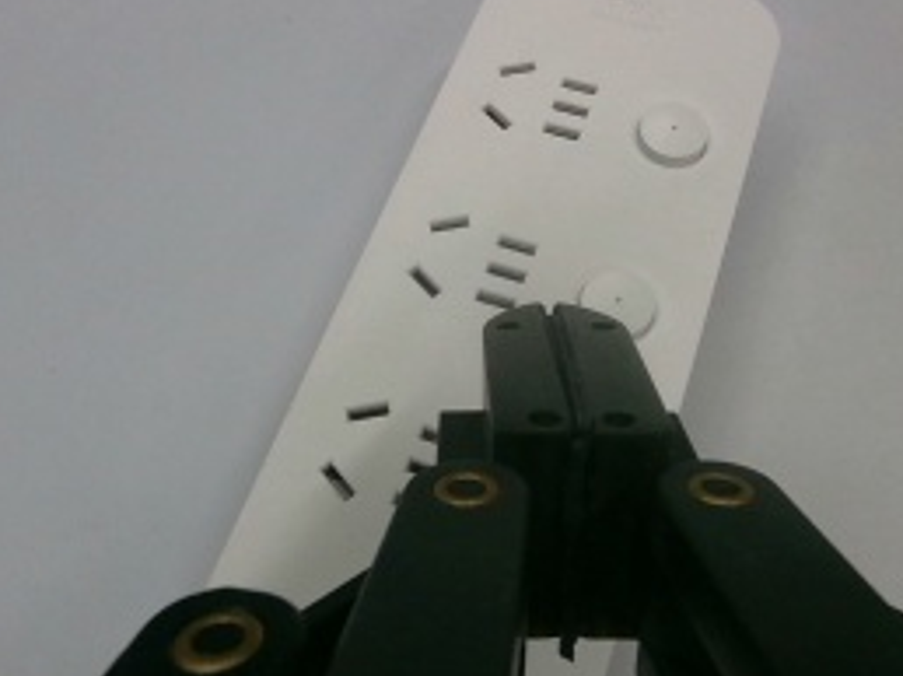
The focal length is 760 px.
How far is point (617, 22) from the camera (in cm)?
17.1
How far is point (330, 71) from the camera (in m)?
0.209
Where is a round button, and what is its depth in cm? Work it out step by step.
Position in the image: (670, 127)
Opposite edges: (638, 136), (708, 136)
Span in pixels = 708 - 638 = 70 px
True span: about 1.5 cm
Distance from the camera = focal length * true span / span in pixels = 760 * 1.5 / 70 = 16.3 cm
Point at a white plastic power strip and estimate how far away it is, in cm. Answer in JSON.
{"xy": [565, 190], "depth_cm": 15.5}
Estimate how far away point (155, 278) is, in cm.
18.6
